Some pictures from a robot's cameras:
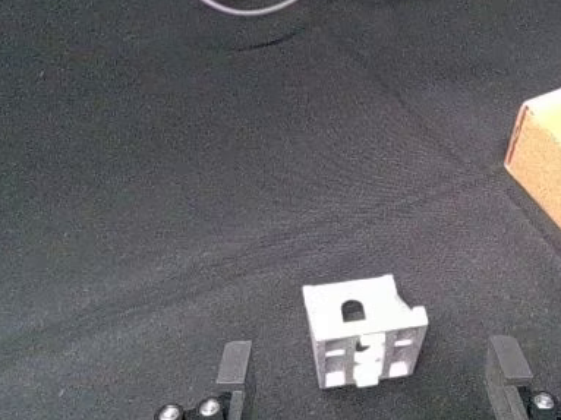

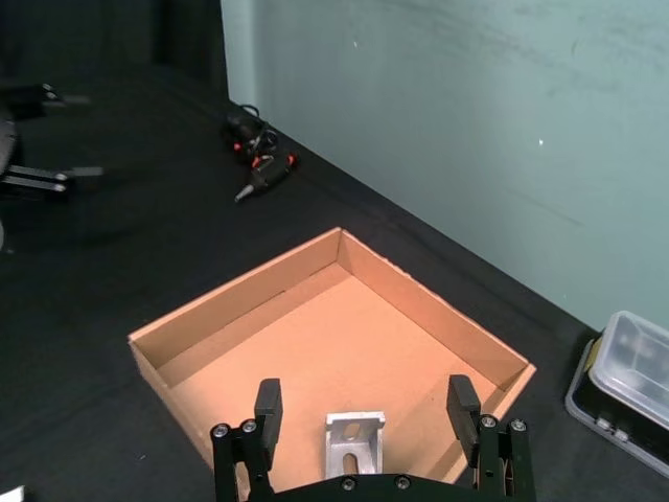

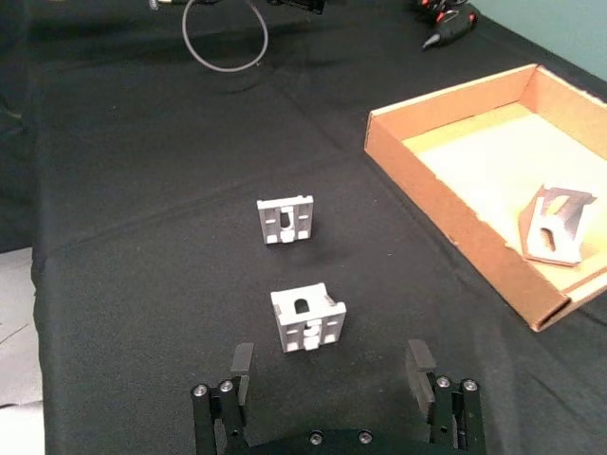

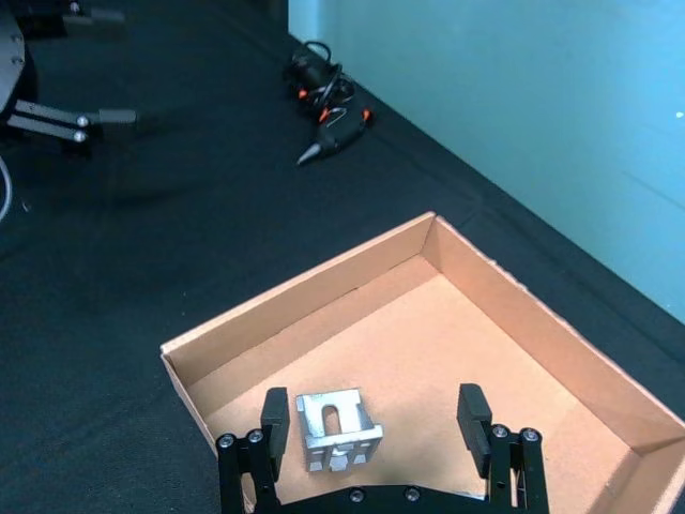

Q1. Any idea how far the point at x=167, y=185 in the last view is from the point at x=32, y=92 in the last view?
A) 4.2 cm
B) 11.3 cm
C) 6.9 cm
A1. B

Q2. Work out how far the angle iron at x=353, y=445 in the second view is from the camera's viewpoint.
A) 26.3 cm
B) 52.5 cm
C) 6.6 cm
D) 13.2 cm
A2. A

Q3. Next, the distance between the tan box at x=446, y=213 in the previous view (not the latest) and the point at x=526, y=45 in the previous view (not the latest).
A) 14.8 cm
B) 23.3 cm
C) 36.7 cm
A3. C

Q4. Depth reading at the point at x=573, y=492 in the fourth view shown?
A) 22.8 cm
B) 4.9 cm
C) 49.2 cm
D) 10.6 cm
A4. A

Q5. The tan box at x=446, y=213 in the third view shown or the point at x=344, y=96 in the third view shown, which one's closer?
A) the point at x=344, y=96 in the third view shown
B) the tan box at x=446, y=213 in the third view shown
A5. B

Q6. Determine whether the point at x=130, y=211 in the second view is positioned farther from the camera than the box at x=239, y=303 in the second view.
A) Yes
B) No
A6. A

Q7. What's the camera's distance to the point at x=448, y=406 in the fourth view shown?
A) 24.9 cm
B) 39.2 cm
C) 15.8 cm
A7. A

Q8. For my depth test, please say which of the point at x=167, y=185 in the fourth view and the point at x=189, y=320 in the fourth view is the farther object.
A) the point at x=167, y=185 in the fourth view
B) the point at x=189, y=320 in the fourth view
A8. A

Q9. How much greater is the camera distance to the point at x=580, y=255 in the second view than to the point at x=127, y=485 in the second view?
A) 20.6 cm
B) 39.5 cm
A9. B

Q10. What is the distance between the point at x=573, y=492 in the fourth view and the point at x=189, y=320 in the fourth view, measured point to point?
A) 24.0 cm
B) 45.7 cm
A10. A

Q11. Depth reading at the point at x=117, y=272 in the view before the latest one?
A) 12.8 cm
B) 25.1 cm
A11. B

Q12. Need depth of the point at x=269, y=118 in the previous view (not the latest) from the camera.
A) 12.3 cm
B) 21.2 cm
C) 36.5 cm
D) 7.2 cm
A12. C

